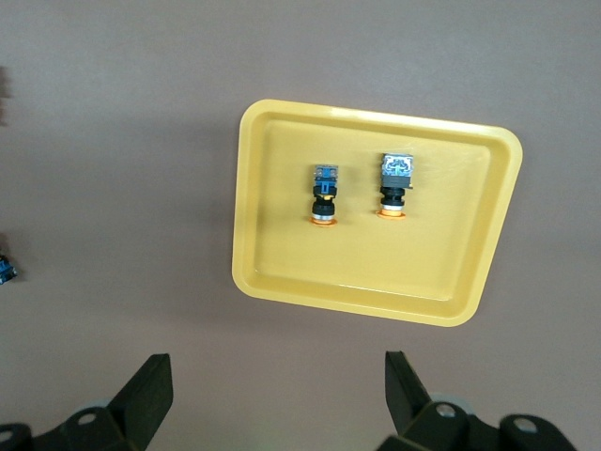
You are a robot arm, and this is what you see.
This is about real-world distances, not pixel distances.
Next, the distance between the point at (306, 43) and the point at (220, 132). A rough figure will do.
Around 15 cm
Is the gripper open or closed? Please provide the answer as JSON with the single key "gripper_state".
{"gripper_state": "open"}
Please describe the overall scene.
A yellow tray with rounded corners rests on a plain grey surface, and two small objects with blue, black, white and orange parts lie in it. Part of another small blue and black object is visible at the left edge. Black gripper fingers appear at the bottom of the view.
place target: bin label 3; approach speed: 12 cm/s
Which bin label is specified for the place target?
The place target is bin label 3.
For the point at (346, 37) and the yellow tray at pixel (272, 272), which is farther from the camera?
The yellow tray at pixel (272, 272)
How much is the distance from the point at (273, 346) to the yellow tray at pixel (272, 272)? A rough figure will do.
Around 12 cm
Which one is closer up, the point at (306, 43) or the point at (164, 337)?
The point at (306, 43)
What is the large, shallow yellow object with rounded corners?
A yellow tray
